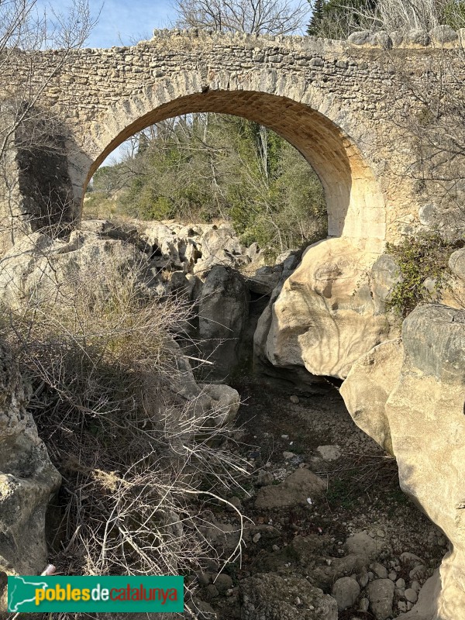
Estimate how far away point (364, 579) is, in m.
4.242
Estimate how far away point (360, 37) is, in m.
7.277
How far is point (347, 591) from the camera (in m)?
4.070
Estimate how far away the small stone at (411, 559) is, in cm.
448.4
